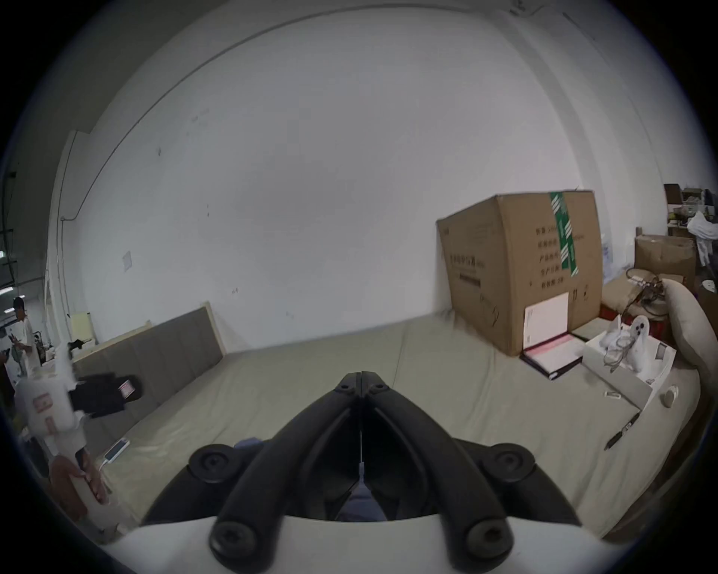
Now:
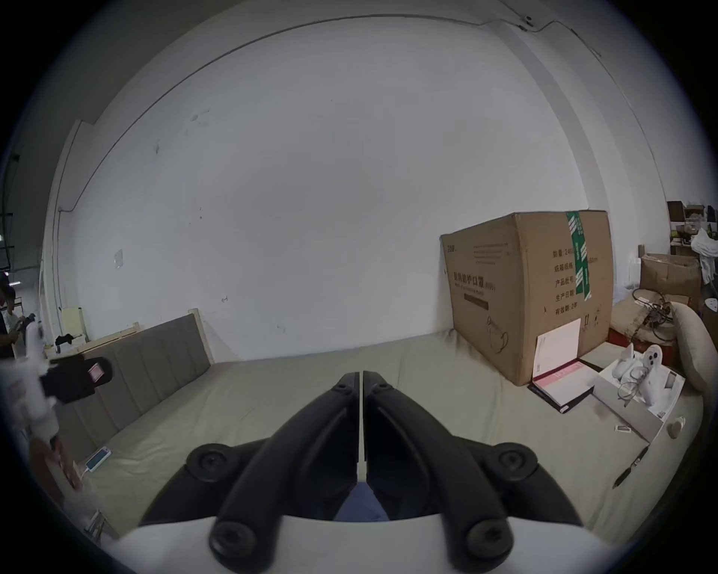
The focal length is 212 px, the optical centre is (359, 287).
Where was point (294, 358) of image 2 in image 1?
[303, 342]
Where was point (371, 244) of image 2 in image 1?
[370, 231]
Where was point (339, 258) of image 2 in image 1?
[341, 246]
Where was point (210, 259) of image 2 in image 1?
[219, 254]
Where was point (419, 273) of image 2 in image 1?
[416, 257]
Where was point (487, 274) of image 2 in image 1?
[477, 253]
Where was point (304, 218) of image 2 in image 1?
[306, 210]
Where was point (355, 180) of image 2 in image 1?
[353, 172]
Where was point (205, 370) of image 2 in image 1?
[218, 360]
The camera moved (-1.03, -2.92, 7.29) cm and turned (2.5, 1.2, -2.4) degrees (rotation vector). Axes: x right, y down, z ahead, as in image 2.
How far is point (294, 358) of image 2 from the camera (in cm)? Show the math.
Same point in image 1: (303, 342)
Lens distortion: small
Corrected for the turn = (303, 342) rotated by (-2.5, -1.2, 2.4) degrees = (295, 350)
Disparity in y = 350 - 358 = -8 px, too small to triangulate
Depth by eye ~ 108.4 cm
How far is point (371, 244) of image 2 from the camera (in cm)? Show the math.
Same point in image 1: (370, 231)
Lens distortion: small
Corrected for the turn = (370, 231) rotated by (-2.5, -1.2, 2.4) degrees = (368, 241)
Disparity in x = 368 - 371 = -3 px, too small to triangulate
Depth by eye ~ 103.6 cm
